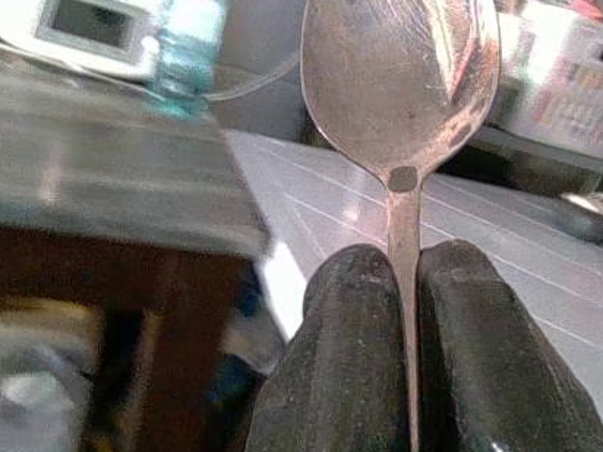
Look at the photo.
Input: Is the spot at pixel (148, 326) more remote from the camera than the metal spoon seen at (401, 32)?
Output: yes
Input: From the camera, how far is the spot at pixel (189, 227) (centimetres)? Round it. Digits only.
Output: 45
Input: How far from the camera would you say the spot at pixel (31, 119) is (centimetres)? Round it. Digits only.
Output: 56
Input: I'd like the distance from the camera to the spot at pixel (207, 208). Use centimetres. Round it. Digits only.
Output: 48
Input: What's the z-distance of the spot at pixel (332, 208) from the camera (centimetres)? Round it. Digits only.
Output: 56
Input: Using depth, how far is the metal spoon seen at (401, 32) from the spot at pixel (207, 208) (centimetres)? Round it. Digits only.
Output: 37
